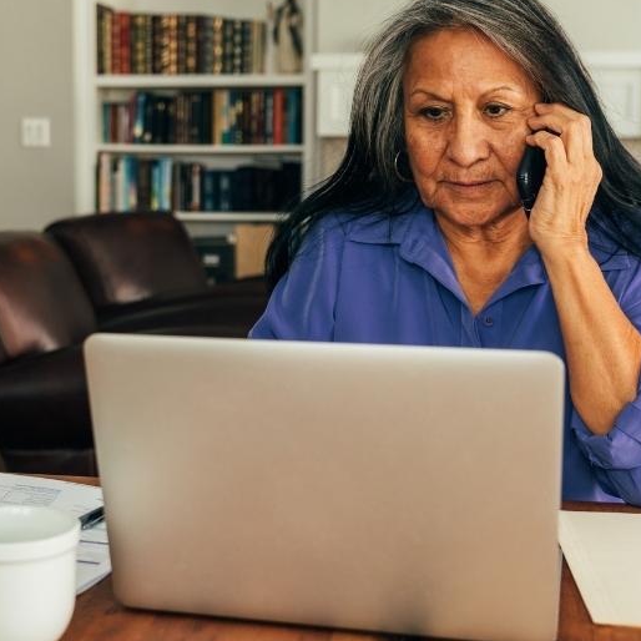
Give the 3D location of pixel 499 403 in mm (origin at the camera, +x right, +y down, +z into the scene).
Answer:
(128, 59, 832)

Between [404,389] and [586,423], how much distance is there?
576mm

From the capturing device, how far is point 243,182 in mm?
5462

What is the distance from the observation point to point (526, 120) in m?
1.54

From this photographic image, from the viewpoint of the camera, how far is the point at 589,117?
5.09 feet

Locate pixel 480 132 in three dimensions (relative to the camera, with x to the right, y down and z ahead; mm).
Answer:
(212, -249, 1537)

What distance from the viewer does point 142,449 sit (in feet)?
3.01

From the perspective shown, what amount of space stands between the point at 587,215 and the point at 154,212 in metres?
3.35

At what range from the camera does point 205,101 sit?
18.0ft

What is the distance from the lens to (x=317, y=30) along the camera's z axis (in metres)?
5.26

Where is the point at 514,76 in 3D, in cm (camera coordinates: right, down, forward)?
(26, -32, 153)

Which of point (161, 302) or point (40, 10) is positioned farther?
point (40, 10)

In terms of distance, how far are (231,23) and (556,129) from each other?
13.6 feet

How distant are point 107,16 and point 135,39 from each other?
0.54 ft

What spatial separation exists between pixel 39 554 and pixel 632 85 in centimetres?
449

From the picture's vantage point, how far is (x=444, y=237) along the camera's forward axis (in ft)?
5.43

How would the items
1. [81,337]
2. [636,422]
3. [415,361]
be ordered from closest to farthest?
1. [415,361]
2. [636,422]
3. [81,337]

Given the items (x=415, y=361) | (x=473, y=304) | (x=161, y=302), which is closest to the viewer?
(x=415, y=361)

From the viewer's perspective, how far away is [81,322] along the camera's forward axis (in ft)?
11.7

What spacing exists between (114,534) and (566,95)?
2.94 ft

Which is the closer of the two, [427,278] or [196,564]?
[196,564]

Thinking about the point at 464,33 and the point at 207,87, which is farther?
the point at 207,87

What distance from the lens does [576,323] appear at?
138cm
